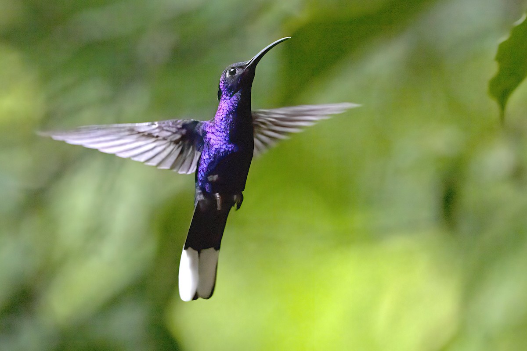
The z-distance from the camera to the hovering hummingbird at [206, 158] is 368 millimetres.
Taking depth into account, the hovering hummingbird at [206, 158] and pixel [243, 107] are 35 millimetres apart.
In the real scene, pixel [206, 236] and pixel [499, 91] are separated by 167 millimetres, point to point.
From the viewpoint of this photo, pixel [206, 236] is 390 millimetres away.
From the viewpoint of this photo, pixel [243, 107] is 351 millimetres away.
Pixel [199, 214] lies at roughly 379 millimetres from the camera.
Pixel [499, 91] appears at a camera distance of 355 millimetres.
